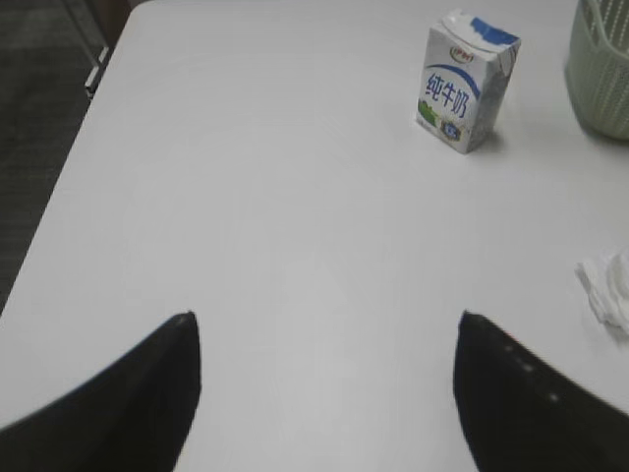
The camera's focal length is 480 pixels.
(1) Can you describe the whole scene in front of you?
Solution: I'm looking down at a white table, with the dark tips of my gripper showing along the bottom edge. A white and blue milk carton stands toward the far side, next to a greenish-grey container that is cut off by the top right corner. A crumpled white piece of what looks like tissue lies at the right edge, and a dark floor is visible beyond the table on the left.
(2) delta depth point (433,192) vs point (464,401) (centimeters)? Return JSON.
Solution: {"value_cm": 31.9}
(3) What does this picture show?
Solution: It shows a mostly empty white tabletop with a small milk carton, part of a greenish-grey container and a crumpled white tissue-like item, with two dark gripper fingers at the bottom.
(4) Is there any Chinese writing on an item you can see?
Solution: Yes, there is Chinese writing on the carton.
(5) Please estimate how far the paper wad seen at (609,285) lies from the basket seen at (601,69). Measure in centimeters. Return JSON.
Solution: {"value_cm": 18.1}
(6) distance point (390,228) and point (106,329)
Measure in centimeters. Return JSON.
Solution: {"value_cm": 23.7}
